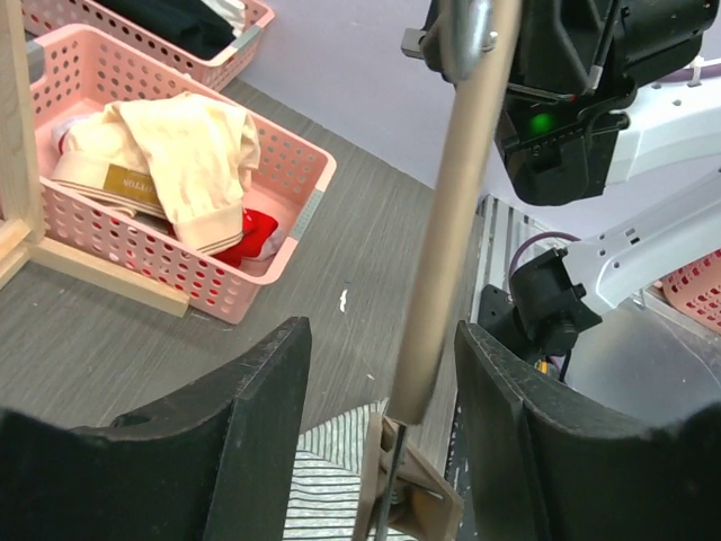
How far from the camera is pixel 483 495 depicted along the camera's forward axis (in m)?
0.095

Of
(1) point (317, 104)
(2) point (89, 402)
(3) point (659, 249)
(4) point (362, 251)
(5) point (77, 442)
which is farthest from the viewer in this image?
(1) point (317, 104)

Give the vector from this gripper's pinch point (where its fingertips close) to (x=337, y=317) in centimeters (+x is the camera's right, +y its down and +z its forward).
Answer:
(-2.9, 3.0, 36.7)

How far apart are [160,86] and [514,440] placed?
561 millimetres

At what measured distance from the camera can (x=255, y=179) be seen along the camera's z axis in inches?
22.81

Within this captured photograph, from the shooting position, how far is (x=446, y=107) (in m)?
0.718

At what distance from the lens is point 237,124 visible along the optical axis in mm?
444

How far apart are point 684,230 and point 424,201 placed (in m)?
0.368

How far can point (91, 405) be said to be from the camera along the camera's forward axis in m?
0.372

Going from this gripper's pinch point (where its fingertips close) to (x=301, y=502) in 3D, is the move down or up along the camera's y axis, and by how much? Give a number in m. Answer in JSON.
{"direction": "down", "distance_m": 0.157}

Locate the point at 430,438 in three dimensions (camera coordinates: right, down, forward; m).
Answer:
(0.069, 0.164, 0.469)

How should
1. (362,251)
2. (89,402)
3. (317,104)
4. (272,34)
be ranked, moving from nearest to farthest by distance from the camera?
(89,402) → (362,251) → (272,34) → (317,104)

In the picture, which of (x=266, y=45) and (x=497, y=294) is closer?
(x=497, y=294)

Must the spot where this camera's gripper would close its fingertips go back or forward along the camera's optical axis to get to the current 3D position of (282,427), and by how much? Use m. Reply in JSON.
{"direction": "back", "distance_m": 0.037}

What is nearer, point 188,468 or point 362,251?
point 188,468

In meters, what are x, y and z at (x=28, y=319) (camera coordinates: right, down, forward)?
(-0.259, 0.038, 0.392)

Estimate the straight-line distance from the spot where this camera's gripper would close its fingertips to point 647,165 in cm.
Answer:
26.0

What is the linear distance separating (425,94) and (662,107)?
1.505ft

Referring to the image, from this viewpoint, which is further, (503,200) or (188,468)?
(503,200)

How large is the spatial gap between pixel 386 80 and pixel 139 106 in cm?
39.1

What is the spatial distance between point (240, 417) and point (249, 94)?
683mm

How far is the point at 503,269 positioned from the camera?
2.248 feet

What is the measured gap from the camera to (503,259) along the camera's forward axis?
27.47 inches

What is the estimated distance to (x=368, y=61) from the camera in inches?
27.75

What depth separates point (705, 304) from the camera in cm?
77.4

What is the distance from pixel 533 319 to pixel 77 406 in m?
0.398

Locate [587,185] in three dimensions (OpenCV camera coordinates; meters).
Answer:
(0.149, -0.056, 0.311)
